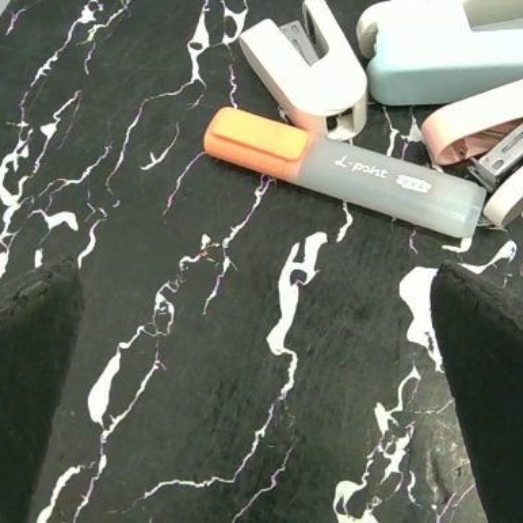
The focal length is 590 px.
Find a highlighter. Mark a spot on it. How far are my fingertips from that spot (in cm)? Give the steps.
Where the fingertips would meet: at (254, 273), depth ≈ 14.9 cm
Highlighter: at (336, 170), depth ≈ 23.7 cm
Ahead = object depth - fingertip depth = 23.7 - 14.9 = 8.8 cm
Right of the fingertips ≈ 3.2 cm
Down from the fingertips ≈ -3.1 cm
Distance = √(ahead² + right² + down²) = √(8.8² + 3.2² + (-3.1)²) = 9.9 cm
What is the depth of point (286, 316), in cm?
22.7
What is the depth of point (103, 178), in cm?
26.5
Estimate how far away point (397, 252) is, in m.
0.232
